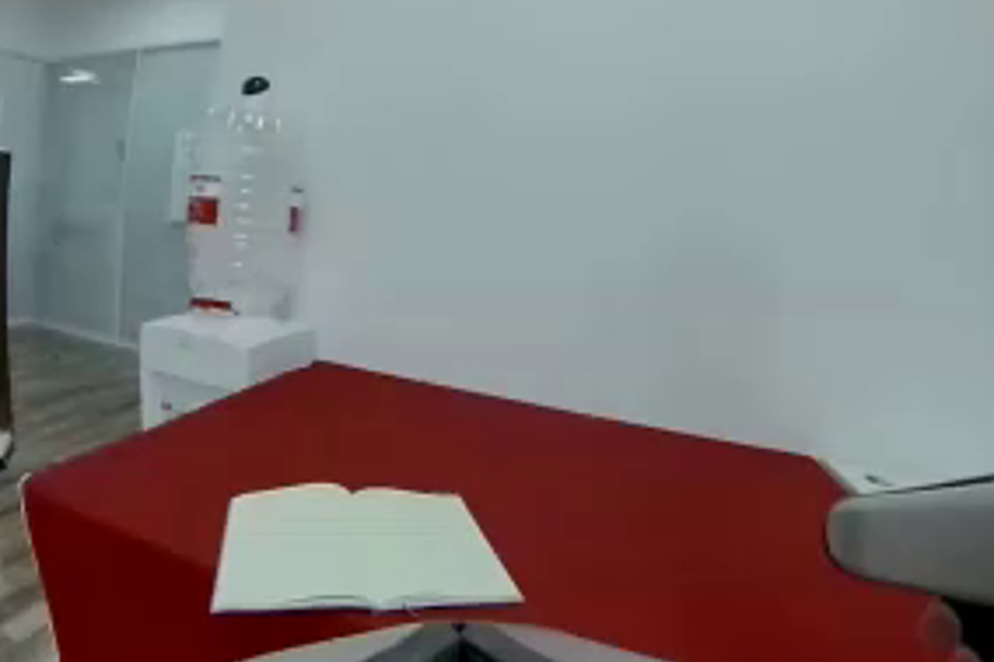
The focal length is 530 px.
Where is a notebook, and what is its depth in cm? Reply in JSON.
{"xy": [355, 551], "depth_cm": 53.6}
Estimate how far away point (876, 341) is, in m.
0.957
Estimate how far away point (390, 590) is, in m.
0.484
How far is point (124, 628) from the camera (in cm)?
53.5
